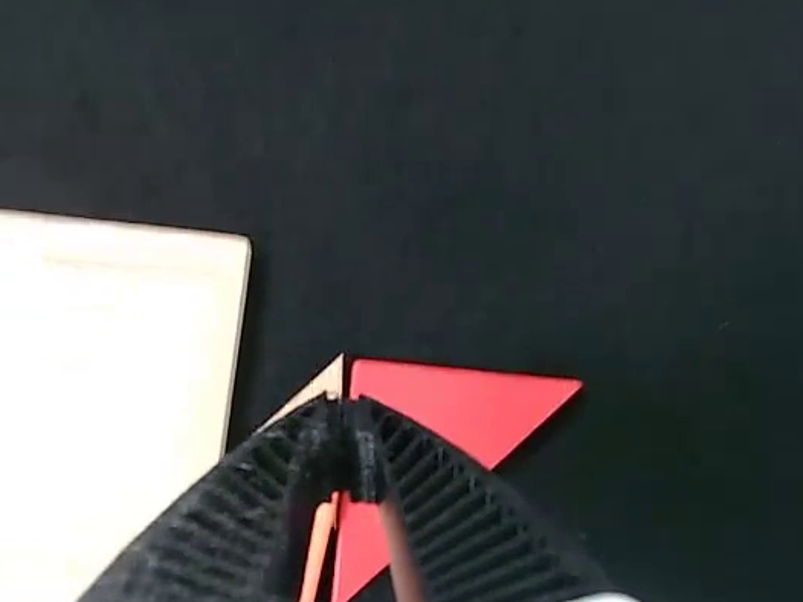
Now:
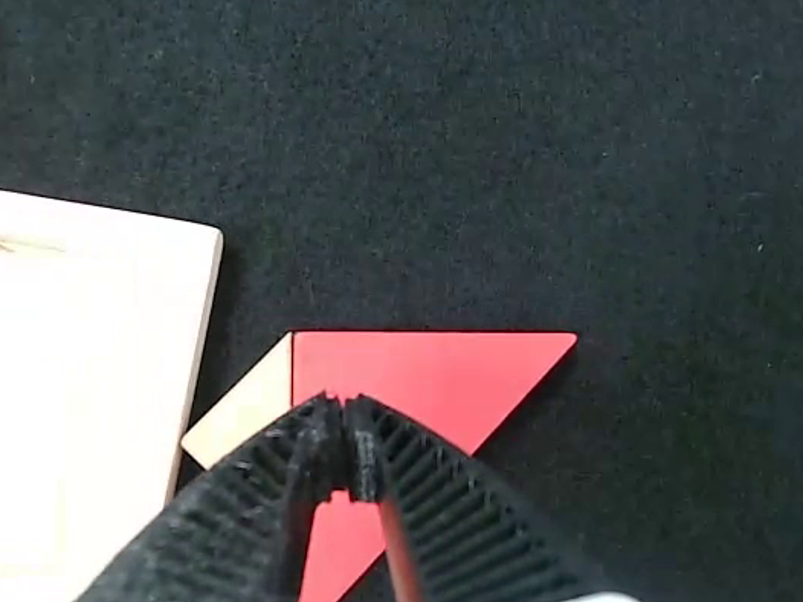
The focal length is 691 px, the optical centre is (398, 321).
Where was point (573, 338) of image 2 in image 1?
[579, 383]
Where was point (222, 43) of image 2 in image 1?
[309, 126]
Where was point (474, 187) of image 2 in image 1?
[503, 252]
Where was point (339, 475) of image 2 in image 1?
on the gripper
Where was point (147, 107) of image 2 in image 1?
[247, 174]
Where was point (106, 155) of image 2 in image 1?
[212, 209]
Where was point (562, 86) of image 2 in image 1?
[578, 175]
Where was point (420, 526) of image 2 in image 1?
on the gripper
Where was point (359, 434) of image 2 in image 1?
on the gripper
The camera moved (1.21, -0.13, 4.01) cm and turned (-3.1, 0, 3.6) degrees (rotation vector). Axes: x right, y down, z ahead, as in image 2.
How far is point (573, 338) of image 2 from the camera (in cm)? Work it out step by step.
In image 1: (579, 383)
Lens distortion: small
With the camera's turn undone = (579, 383) rotated by (3.1, 0, -3.6) degrees = (581, 334)
Parallax in x = 581 - 573 = 8 px, too small to triangulate
Estimated depth: about 17.1 cm
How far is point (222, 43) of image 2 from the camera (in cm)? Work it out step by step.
In image 1: (309, 126)
Lens distortion: small
With the camera's turn undone = (309, 126) rotated by (3.1, 0, -3.6) degrees = (294, 91)
Parallax in x = 294 - 222 = 72 px
Pixels from centre = 294 - 398 = -104 px
Depth = (focal length * move right - pixels from centre * move ahead) / parallax = (691 * 1.21 - (-104) * 4.01) / 72 = (836.11 - (-417.04)) / 72 = 1253.15 / 72 = 17.4 cm
